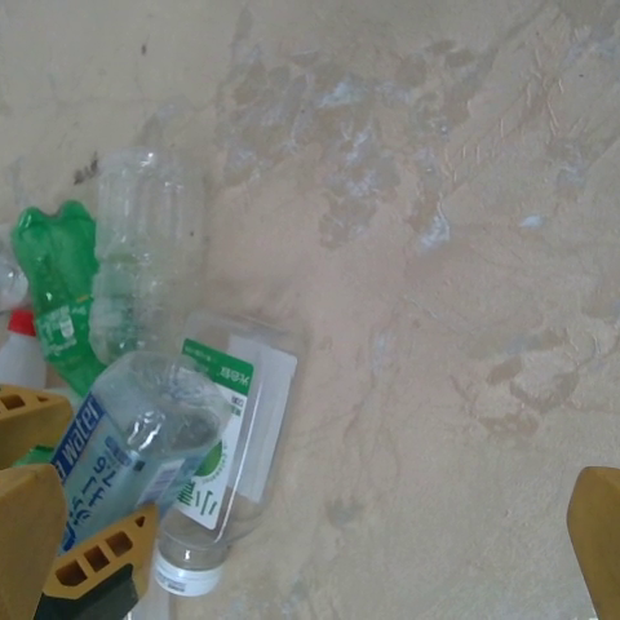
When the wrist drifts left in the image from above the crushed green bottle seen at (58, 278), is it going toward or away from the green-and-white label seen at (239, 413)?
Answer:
away from
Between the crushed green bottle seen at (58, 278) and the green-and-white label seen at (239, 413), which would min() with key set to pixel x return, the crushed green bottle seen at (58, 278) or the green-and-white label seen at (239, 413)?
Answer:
the crushed green bottle
